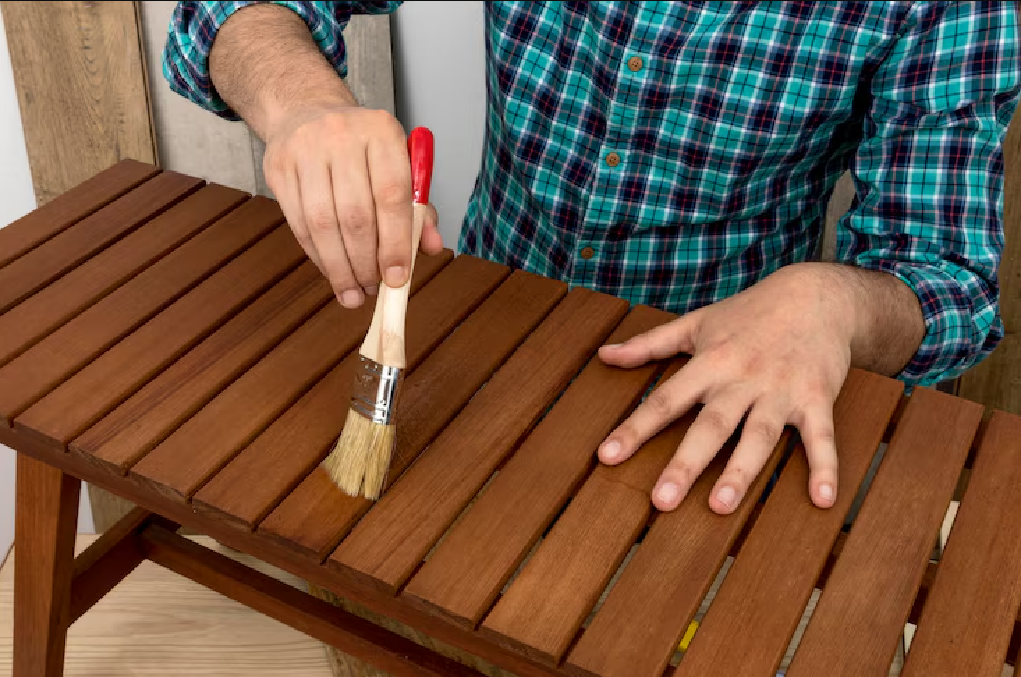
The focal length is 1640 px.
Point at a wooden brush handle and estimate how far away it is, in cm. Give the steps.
Position in the image: (397, 297)
Edge pixels: (380, 364), (428, 130)
Size in pixels = √((428 − 380)² + (364 − 130)²) = 239 px
Real size ≈ 14.4 cm
Distance from the camera = focal length × real size ÷ size in pixels = 1640 × 14.4 ÷ 239 = 98.8 cm
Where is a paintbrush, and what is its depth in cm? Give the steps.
Position in the image: (382, 361)
Edge pixels: (354, 495), (426, 130)
Size in pixels = √((426 − 354)² + (495 − 130)²) = 372 px
Real size ≈ 22.3 cm
Distance from the camera = focal length × real size ÷ size in pixels = 1640 × 22.3 ÷ 372 = 98.3 cm
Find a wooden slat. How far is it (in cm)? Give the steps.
Position in the image: (255, 399)
Edge pixels: (149, 488), (431, 259)
Size in pixels = √((431 − 149)² + (488 − 259)²) = 363 px
Real size ≈ 23.1 cm
Distance from the camera = focal length × real size ÷ size in pixels = 1640 × 23.1 ÷ 363 = 104.4 cm
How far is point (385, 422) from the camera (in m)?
0.98
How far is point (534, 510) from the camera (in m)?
0.98
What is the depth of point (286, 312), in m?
1.13
